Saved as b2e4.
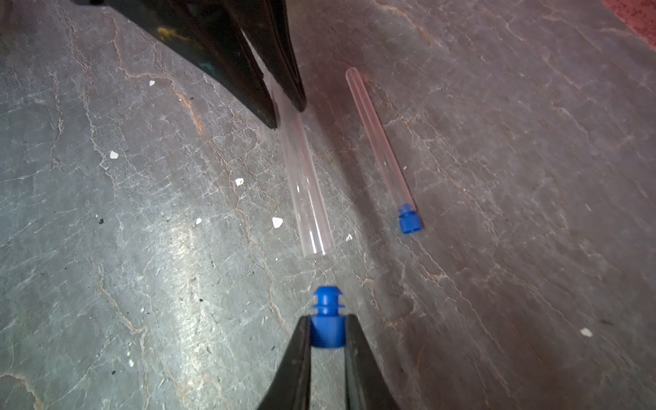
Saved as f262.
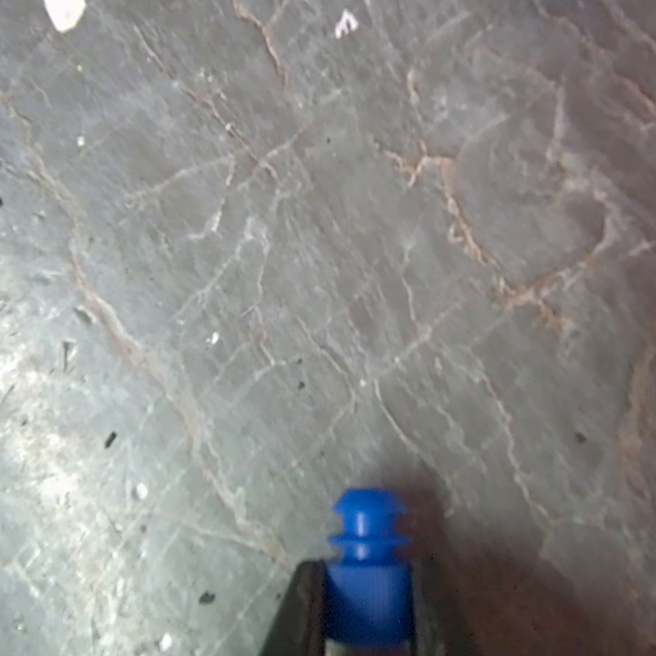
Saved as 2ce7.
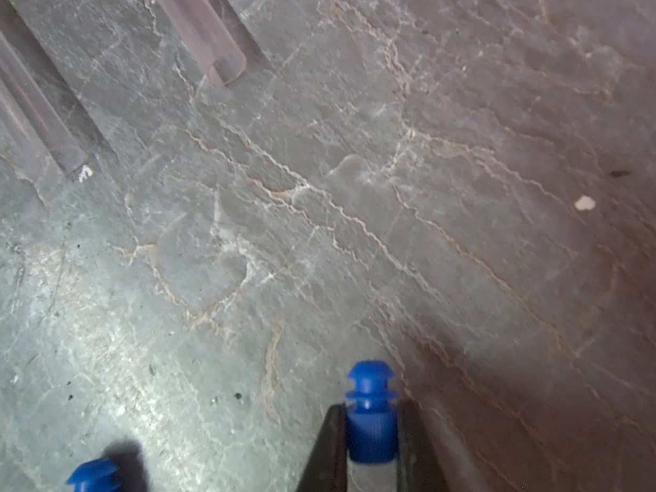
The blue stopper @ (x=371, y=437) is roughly 1.2 centimeters across.
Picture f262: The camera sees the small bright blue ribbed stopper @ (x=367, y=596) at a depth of 8.7 centimeters.
